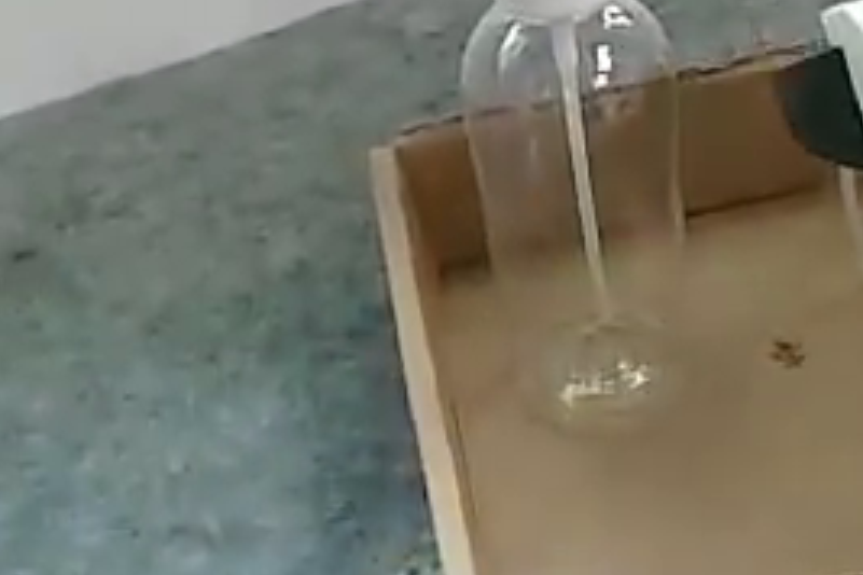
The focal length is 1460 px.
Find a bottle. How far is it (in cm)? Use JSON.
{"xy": [570, 62], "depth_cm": 26.8}
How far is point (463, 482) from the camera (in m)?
0.297
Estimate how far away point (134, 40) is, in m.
0.458
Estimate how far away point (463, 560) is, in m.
0.250
